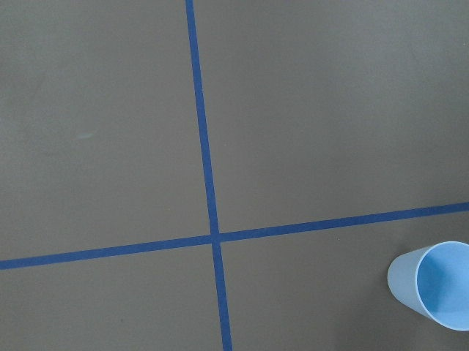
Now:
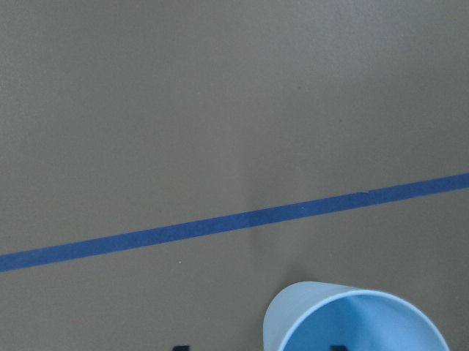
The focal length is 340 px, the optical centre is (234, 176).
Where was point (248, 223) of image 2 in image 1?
[375, 220]
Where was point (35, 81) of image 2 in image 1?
[261, 140]
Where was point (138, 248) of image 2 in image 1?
[316, 230]
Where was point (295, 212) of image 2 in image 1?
[402, 215]
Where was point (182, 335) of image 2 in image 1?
[340, 279]
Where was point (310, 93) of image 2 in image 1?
[408, 150]
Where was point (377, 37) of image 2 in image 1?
[446, 120]
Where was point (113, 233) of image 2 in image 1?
[303, 221]
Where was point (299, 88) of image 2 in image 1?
[402, 147]
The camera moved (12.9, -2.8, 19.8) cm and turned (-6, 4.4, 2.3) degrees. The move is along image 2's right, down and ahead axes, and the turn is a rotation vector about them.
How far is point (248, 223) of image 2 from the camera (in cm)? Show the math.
In image 1: (375, 220)
Lens distortion: small
Corrected for the turn = (375, 220) rotated by (6, -4.4, -2.3) degrees = (345, 178)
Parallax in x = 345 − 248 = 97 px
Pixels from centre = 345 − 234 = 111 px
Depth = (focal length × move right − pixels from centre × move ahead) / parallax = (340 × 12.9 − 111 × 19.8) / 97 = (4386 − 2197.8) / 97 = 2188.2 / 97 = 22.6 cm
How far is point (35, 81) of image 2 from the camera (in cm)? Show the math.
In image 1: (261, 140)
Lens distortion: small
Corrected for the turn = (261, 140) rotated by (6, -4.4, -2.3) degrees = (233, 103)
Parallax in x = 233 − 35 = 198 px
Pixels from centre = 233 − 234 = -1 px
Depth = (focal length × move right − pixels from centre × move ahead) / parallax = (340 × 12.9 − (-1) × 19.8) / 198 = (4386 − (-19.8)) / 198 = 4405.8 / 198 = 22.3 cm
